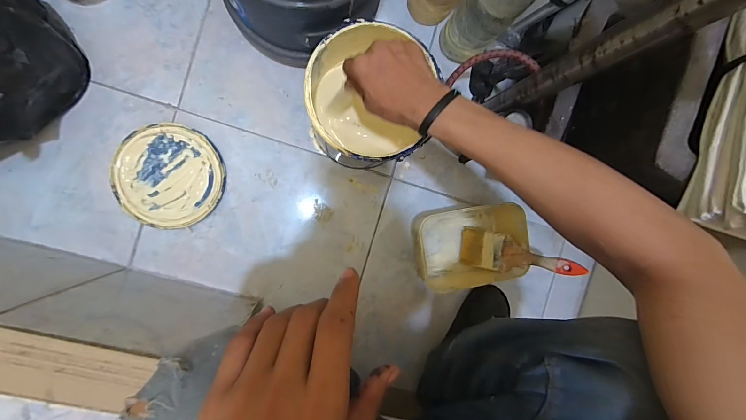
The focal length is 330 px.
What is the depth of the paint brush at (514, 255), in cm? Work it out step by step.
Edge pixels: (460, 244), (588, 272)
Actual size across the view ~ 24.0 cm
Size in the image = sqrt((588 - 460)**2 + (272 - 244)**2) = 131 px
Depth = focal length * actual size / size in the image = 330 * 24.0 / 131 = 60.5 cm
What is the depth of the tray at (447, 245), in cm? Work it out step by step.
Edge pixels: (415, 247), (529, 247)
Actual size across the view ~ 22.0 cm
Size in the image = 529 - 415 = 114 px
Depth = focal length * actual size / size in the image = 330 * 22.0 / 114 = 63.7 cm
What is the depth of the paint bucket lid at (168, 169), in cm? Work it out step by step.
Edge pixels: (110, 175), (226, 175)
Actual size across the view ~ 20.4 cm
Size in the image = 226 - 110 = 116 px
Depth = focal length * actual size / size in the image = 330 * 20.4 / 116 = 58.0 cm
